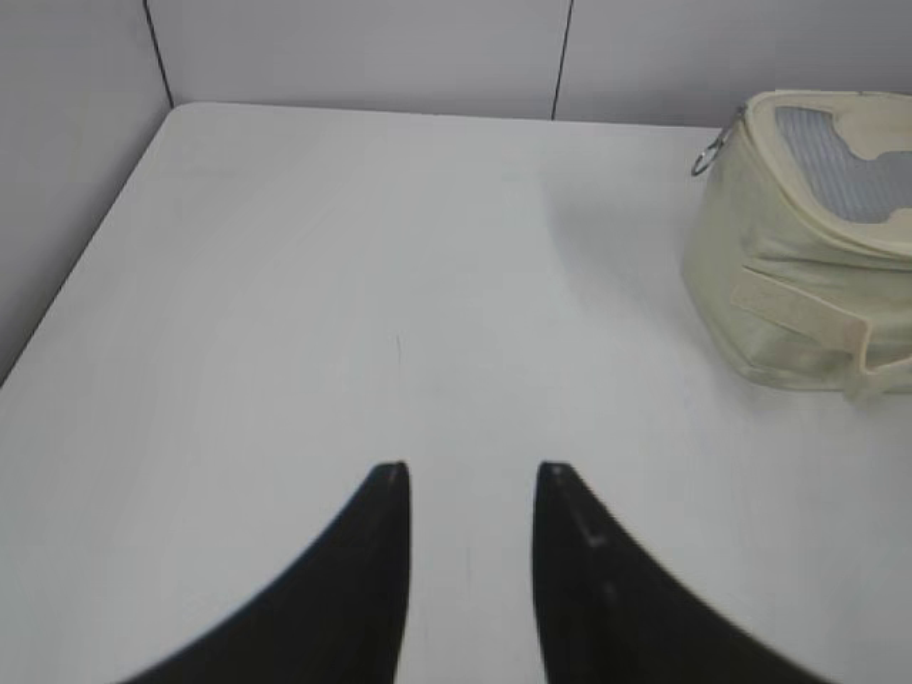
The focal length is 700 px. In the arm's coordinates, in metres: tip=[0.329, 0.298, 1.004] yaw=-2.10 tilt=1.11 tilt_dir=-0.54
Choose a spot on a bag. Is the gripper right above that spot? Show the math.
Bag: at (798, 285)
Where the gripper would land: below the picture
Offset right in the picture ≈ 0.211 m
Offset up in the picture ≈ 0.255 m
Picture right, in the arm's axes = (cos(yaw), sin(yaw)) = (cos(-2.10), sin(-2.10)) = (-0.505, -0.863)
Picture up, in the arm's axes = (-sin(yaw), cos(yaw)) = (0.863, -0.505)
Move = offset right · picture right + offset up · picture up = 0.211 · (-0.505, -0.863) + 0.255 · (0.863, -0.505) = (0.114, -0.311) m
Goal = tip + move = (0.329, 0.298) + (0.114, -0.311) = (0.443, -0.013) m
Length of the move = √(0.114² + (-0.311)²) = 0.331 m
Lined up (within 0.02 m)? 0.331 ≥ 0.02, so no
